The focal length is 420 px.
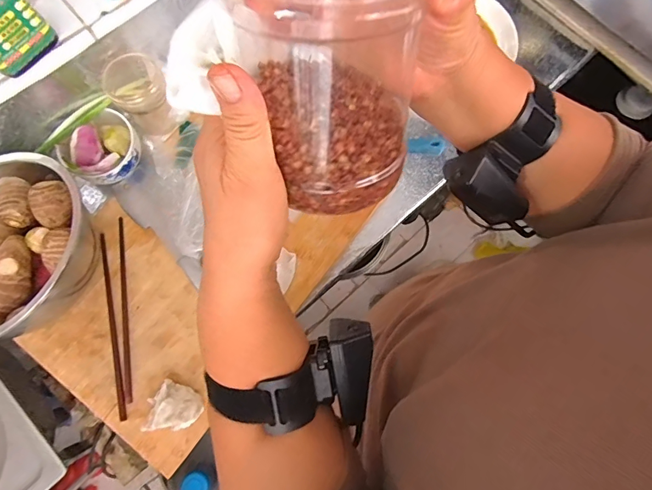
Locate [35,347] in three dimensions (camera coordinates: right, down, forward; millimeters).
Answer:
(-379, 134, 548)

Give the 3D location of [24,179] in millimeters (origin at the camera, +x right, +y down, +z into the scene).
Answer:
(-391, -85, 545)

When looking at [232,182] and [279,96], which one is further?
[279,96]

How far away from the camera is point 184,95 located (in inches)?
7.93

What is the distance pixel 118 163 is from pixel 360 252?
358mm

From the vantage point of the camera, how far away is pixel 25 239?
51.0 centimetres

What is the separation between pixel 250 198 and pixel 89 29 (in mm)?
462

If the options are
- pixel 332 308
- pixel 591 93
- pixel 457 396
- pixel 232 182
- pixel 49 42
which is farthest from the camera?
pixel 332 308

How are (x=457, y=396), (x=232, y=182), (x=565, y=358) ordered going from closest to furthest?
(x=232, y=182)
(x=565, y=358)
(x=457, y=396)

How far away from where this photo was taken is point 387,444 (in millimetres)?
295

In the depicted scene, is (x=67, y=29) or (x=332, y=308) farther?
(x=332, y=308)

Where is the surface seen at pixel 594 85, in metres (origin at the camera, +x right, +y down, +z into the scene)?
(0.604, -0.357, 0.943)

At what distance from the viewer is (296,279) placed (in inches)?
22.51

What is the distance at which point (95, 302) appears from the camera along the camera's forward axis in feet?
1.851

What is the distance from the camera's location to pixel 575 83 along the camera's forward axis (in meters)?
0.960

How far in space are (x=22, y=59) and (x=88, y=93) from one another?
11.0 centimetres

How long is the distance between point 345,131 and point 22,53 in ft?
1.459

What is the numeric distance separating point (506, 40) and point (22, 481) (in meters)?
0.948

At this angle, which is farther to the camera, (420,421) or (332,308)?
(332,308)

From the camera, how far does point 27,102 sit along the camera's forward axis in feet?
1.759

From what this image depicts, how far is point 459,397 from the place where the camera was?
267 mm

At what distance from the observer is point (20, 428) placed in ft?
1.885

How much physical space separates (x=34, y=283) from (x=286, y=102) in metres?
0.446
